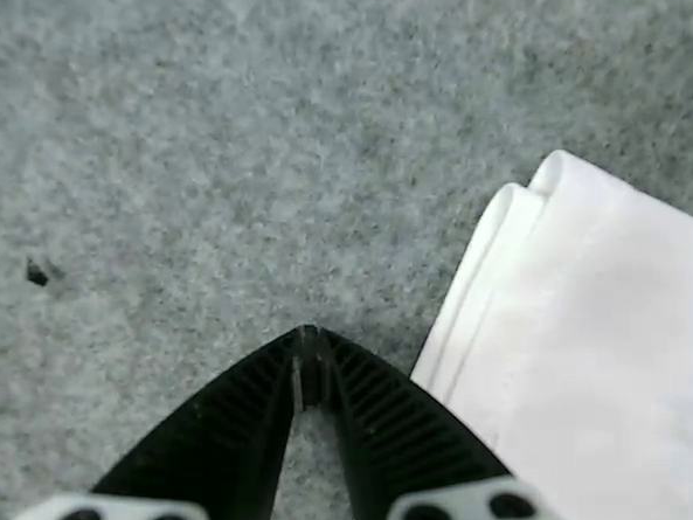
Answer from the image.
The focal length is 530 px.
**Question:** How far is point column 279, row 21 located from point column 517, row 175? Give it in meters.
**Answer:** 0.062

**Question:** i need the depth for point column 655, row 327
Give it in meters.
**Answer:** 0.125

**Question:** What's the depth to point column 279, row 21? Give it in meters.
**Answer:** 0.113

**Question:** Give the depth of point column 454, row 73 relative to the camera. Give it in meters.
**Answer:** 0.116

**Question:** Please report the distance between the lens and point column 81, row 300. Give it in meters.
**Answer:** 0.121

